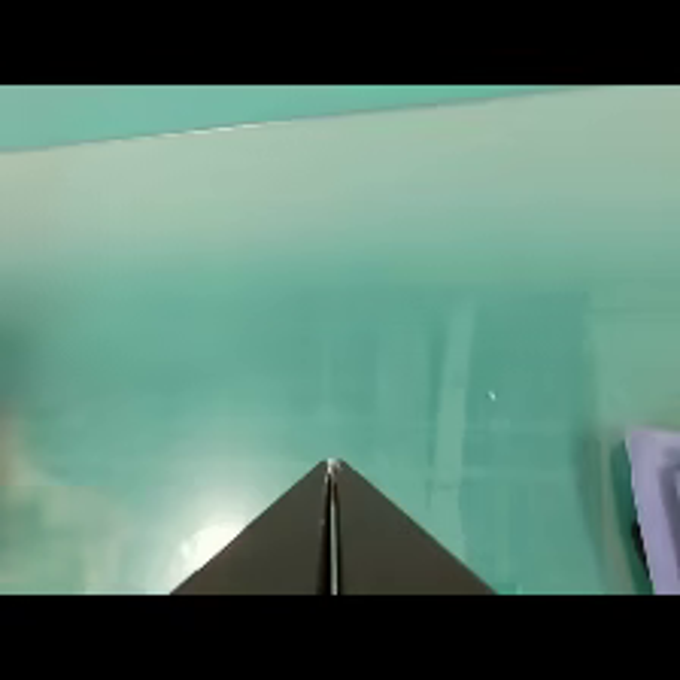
At what distance from the camera does the point at 380,195 appear?
~0.579 m
Which of the point at 490,435 and the point at 37,465 is at the front, depth-wise?
the point at 490,435
The point at 475,547 or the point at 56,499: which one is nearer the camera?
the point at 475,547
